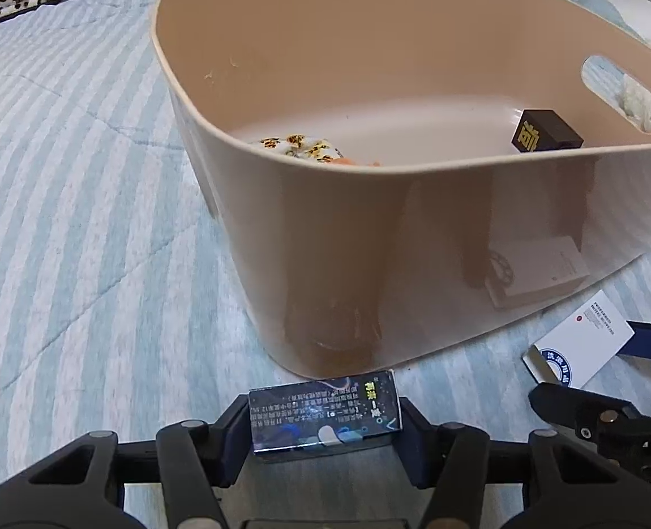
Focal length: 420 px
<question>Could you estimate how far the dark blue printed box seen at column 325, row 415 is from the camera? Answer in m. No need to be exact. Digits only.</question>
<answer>0.12</answer>
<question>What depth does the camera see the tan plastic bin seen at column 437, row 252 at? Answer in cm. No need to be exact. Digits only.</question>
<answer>10</answer>
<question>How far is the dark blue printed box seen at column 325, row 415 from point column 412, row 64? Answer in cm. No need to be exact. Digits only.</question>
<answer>24</answer>
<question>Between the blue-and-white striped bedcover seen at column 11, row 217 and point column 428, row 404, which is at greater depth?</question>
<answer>blue-and-white striped bedcover seen at column 11, row 217</answer>
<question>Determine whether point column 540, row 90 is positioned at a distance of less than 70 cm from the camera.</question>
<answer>yes</answer>
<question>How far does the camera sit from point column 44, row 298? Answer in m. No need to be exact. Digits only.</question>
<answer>0.17</answer>
